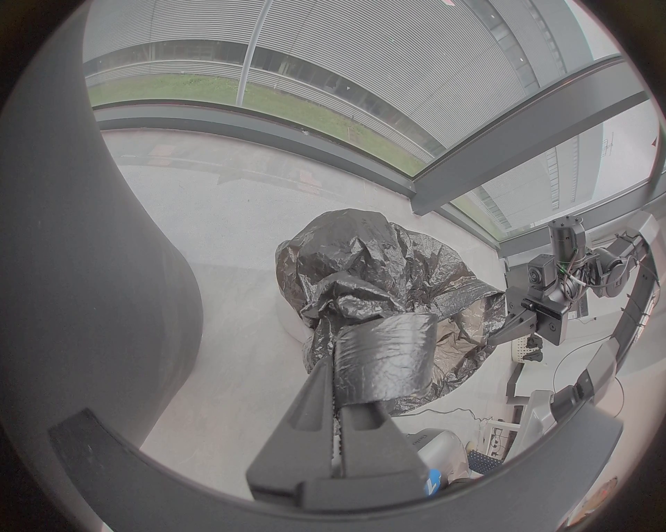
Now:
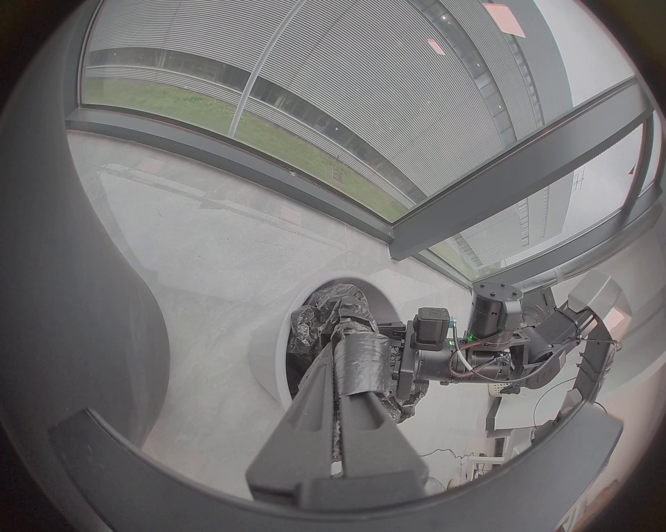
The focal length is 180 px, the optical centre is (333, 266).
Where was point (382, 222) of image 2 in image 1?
[402, 176]
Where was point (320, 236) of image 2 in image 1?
[339, 193]
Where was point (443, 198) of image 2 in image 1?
[464, 149]
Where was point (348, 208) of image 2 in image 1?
[366, 163]
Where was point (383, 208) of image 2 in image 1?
[402, 163]
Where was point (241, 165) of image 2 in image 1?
[253, 130]
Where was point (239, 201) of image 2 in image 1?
[256, 165]
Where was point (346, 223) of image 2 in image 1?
[365, 178]
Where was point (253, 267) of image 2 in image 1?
[275, 225]
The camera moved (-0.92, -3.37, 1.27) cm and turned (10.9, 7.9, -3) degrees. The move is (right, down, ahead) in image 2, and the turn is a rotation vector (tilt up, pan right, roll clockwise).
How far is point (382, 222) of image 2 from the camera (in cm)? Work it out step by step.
Same point in image 1: (402, 176)
Lens distortion: too large to triangulate
Depth by eye ≈ 75.9 cm
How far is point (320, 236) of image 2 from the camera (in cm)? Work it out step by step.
Same point in image 1: (339, 193)
Lens distortion: small
Corrected for the turn = (339, 193) rotated by (-10.9, -7.9, 3) degrees = (317, 230)
Parallax in y = 230 - 236 = -6 px, too small to triangulate
Depth by eye ≈ 58.5 cm
